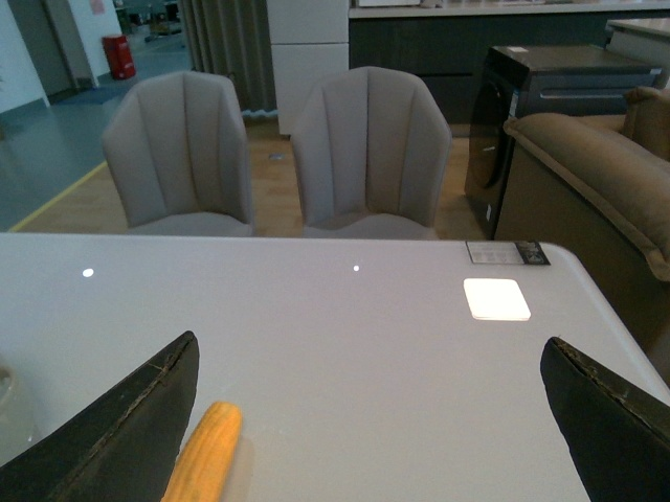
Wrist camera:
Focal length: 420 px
The fingertips will meet the corn @ [205, 457] after a gripper-frame move of 12.8 centimeters left, 28.1 centimeters down and 16.0 centimeters forward.
